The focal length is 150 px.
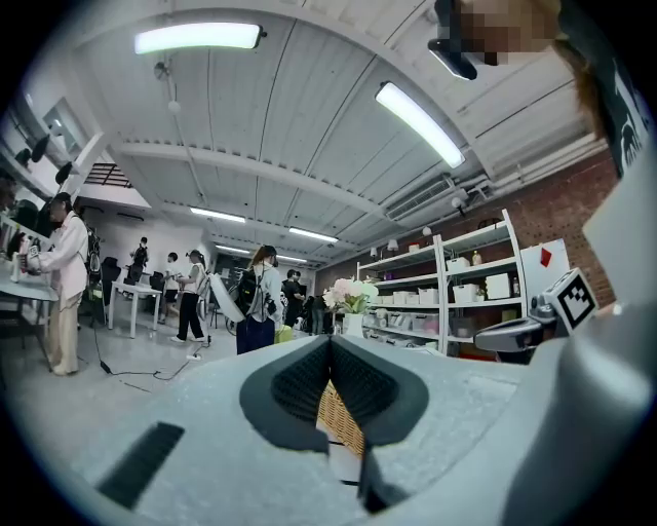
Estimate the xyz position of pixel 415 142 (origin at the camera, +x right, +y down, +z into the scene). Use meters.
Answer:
(1.106, -1.499, 1.547)

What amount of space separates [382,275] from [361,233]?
128.9 cm

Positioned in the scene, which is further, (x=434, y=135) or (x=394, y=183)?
(x=394, y=183)

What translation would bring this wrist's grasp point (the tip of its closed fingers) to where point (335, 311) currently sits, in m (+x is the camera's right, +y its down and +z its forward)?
(0.175, 1.453, 4.182)

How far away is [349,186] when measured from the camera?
2.53 metres

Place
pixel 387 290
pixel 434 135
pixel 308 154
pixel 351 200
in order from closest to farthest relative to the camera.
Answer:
pixel 434 135 → pixel 308 154 → pixel 351 200 → pixel 387 290

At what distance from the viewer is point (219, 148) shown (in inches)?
67.09

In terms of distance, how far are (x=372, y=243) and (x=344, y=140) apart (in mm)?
3248

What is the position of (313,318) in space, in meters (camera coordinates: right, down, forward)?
(-0.416, 1.645, 4.082)

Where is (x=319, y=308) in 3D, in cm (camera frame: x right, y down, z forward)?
(-24.2, 133.5, 405.0)

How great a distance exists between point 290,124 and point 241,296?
2.00 metres

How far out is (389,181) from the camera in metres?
2.30

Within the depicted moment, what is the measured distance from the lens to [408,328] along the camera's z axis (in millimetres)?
2241

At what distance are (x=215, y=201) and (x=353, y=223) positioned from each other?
328.9 cm

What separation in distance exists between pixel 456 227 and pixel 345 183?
2162 millimetres

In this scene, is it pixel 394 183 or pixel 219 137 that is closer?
pixel 219 137

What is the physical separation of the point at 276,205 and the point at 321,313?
2.93m

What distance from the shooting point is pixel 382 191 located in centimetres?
255.9

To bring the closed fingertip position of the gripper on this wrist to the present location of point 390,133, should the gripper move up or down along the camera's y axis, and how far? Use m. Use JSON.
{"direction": "up", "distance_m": 1.591}

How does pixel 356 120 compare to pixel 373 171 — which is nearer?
pixel 356 120

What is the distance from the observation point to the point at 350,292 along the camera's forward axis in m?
0.53

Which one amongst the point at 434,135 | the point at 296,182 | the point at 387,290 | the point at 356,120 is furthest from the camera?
the point at 387,290

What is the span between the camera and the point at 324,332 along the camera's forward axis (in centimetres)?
403.4

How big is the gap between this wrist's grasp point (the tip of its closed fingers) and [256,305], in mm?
1382

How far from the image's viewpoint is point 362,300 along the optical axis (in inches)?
22.19

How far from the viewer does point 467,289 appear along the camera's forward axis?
150.4cm

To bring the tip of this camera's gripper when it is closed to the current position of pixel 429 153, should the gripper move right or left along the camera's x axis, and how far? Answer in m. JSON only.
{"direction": "right", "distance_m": 1.371}
